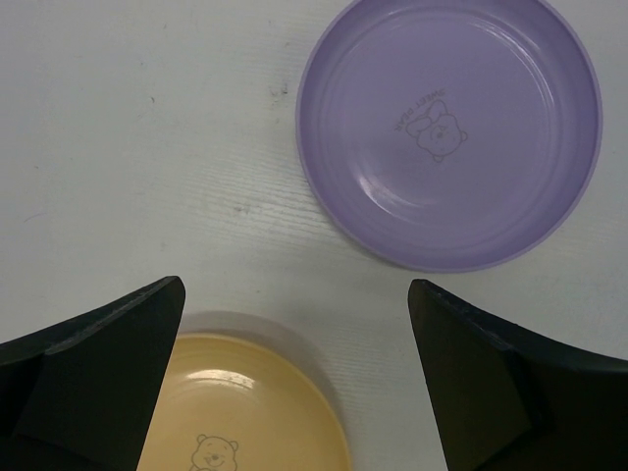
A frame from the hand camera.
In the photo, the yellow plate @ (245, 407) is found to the left of the gripper.
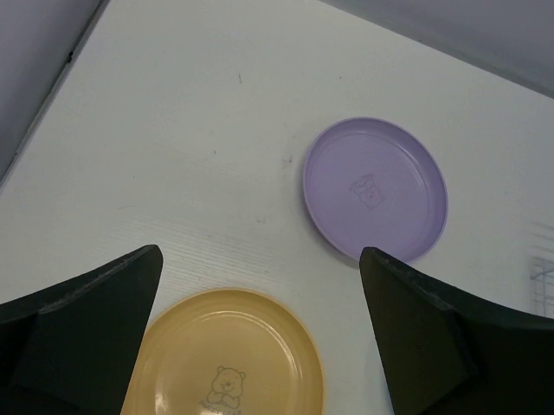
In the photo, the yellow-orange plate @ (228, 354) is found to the left of the gripper.
